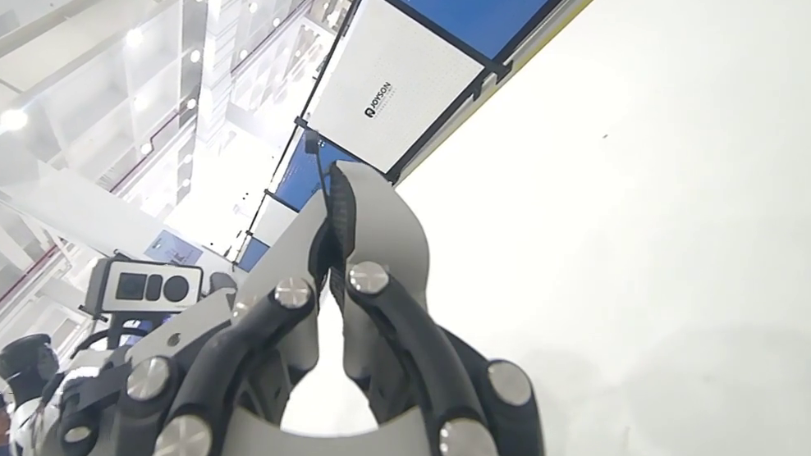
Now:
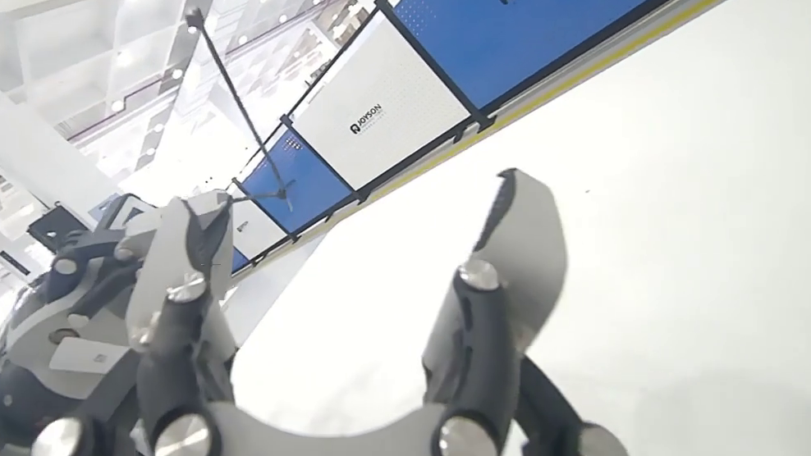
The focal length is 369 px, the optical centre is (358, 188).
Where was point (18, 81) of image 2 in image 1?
[55, 149]
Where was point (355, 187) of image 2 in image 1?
[385, 169]
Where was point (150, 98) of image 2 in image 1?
[173, 132]
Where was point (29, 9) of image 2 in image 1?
[47, 80]
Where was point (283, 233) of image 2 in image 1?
hidden
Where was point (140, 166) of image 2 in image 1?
[180, 198]
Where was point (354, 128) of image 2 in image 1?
[368, 112]
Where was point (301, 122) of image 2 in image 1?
[316, 119]
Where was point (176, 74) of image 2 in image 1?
[191, 104]
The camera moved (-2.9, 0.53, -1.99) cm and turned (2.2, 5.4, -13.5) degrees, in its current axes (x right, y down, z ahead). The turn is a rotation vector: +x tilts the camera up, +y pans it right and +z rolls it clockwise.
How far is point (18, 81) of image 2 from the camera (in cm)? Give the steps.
Same point in image 1: (55, 149)
Lens distortion: small
With the camera's turn undone = (55, 149) rotated by (-2.2, -5.4, 13.5) degrees = (13, 81)
Parallax in x = 13 - 18 = -5 px, too small to triangulate
Depth ≈ 362.2 cm
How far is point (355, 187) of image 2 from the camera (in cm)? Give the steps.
Same point in image 1: (385, 169)
Lens distortion: small
With the camera's turn undone = (385, 169) rotated by (-2.2, -5.4, 13.5) degrees = (352, 186)
Parallax in x = 352 - 355 = -3 px, too small to triangulate
Depth ≈ 276.8 cm
